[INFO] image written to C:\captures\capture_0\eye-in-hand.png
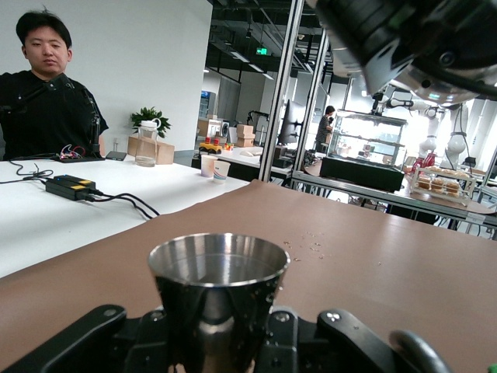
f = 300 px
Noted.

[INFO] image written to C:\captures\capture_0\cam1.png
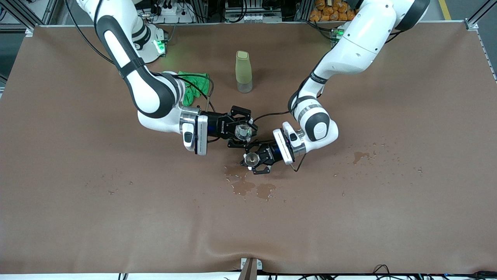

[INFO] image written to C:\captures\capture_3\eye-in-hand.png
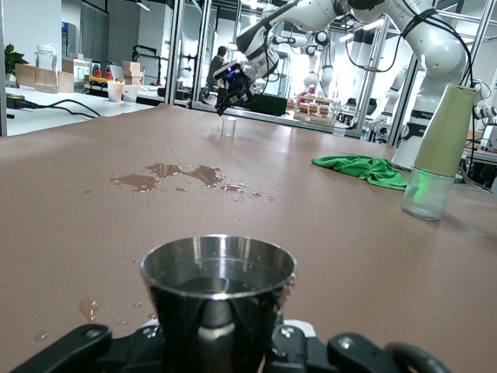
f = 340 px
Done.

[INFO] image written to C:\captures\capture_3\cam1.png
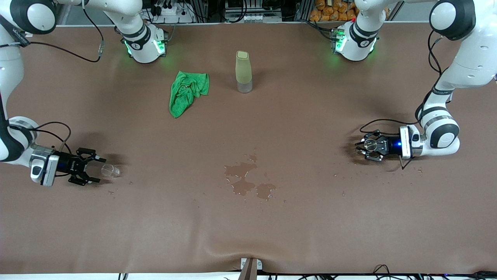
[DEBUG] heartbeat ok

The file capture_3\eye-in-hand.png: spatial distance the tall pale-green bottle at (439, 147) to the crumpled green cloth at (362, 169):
28.8 centimeters
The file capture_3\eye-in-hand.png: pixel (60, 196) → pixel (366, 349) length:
42.1 centimeters
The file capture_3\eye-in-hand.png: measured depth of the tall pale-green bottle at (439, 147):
56.2 centimeters
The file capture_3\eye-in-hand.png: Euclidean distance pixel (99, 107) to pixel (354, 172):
100.6 centimeters
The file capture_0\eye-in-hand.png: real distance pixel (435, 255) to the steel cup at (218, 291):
88.6 centimeters
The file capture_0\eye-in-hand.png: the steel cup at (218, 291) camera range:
9.6 centimeters
